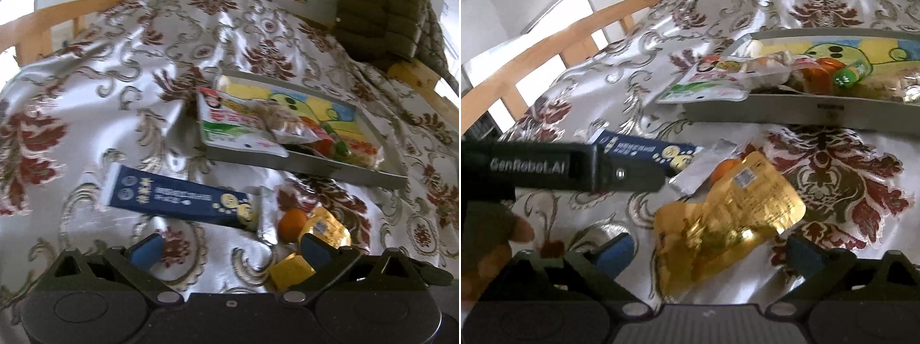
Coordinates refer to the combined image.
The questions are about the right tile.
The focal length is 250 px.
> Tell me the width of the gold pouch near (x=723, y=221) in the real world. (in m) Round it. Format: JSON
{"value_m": 0.05}
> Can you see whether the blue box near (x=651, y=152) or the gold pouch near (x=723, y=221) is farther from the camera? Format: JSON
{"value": "blue box"}
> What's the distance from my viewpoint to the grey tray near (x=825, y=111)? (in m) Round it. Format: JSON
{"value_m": 0.20}
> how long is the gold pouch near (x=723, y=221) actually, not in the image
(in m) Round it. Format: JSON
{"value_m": 0.10}
